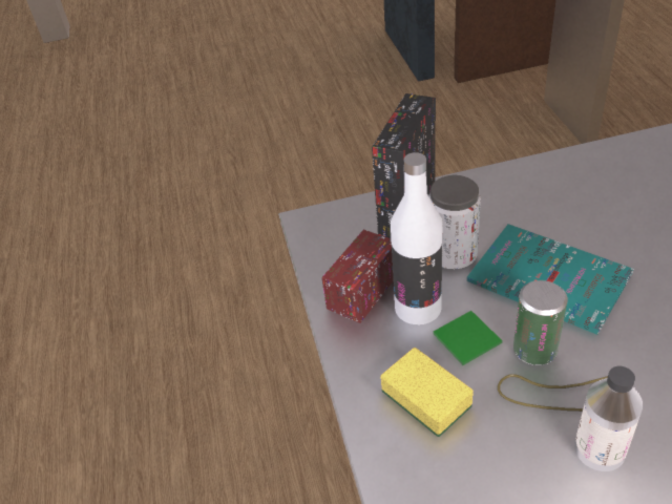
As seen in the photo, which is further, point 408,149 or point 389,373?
point 408,149

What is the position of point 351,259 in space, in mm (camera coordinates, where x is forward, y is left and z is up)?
(1172, -25, -13)

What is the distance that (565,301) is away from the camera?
3.312ft

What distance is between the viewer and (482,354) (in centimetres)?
110.6

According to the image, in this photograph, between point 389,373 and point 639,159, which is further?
point 639,159

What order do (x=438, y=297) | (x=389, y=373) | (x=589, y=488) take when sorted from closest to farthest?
(x=589, y=488) < (x=389, y=373) < (x=438, y=297)

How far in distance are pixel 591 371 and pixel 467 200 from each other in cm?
31.8

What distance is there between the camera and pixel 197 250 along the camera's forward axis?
8.300 feet

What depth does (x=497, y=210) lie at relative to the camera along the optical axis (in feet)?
4.397

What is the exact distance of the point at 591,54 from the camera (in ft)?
8.312

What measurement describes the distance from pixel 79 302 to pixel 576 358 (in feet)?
5.866

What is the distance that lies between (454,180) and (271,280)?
1.289 metres

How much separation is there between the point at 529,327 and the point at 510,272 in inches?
7.76

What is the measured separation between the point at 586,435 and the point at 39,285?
2053mm

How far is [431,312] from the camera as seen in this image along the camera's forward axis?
1146 millimetres

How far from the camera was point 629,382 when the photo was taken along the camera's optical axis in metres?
0.853

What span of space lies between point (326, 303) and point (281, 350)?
1013 mm

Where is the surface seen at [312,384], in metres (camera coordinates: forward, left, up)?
(2.071, 0.068, -0.381)

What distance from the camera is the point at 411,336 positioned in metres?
1.144

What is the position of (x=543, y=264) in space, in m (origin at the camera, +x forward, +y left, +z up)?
(1.217, -0.350, -0.020)

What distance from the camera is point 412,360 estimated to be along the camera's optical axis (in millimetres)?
1061

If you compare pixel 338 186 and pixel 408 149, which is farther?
pixel 338 186

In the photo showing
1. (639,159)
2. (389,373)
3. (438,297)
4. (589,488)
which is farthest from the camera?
(639,159)
